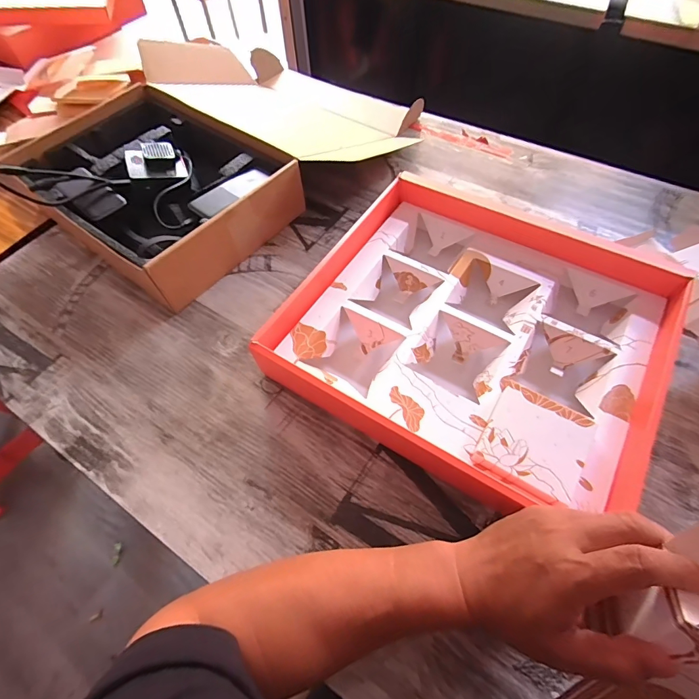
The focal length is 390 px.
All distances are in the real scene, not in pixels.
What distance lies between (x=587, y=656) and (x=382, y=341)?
313mm

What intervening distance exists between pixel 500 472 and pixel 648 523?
115 mm

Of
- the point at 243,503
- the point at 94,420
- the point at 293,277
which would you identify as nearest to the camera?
the point at 243,503

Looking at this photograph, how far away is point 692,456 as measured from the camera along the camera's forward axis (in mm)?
396

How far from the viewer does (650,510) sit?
0.371m

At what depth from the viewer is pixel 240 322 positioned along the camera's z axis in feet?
1.676

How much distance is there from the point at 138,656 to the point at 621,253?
57.4 cm

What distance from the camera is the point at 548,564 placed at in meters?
0.247

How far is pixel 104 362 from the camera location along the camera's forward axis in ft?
1.606

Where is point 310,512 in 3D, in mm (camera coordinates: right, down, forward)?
(-38, 161, 386)

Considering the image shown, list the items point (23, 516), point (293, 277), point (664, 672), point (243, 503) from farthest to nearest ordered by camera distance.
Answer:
point (23, 516), point (293, 277), point (243, 503), point (664, 672)

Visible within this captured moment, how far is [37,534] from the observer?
1097 mm

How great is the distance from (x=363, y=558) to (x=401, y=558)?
3.1 cm

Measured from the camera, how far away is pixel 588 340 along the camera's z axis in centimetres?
42.6

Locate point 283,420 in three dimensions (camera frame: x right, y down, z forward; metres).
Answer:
(-0.073, 0.079, 0.437)

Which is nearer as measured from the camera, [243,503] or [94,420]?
[243,503]

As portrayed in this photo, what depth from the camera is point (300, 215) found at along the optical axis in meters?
0.616

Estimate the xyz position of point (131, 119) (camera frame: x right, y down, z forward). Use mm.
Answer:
(-353, -373, 646)

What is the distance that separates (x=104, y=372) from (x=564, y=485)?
51.5 cm

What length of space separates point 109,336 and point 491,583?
50.6cm

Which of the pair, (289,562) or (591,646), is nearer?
(591,646)

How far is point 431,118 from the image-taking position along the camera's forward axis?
741 millimetres

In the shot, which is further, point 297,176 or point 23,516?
point 23,516
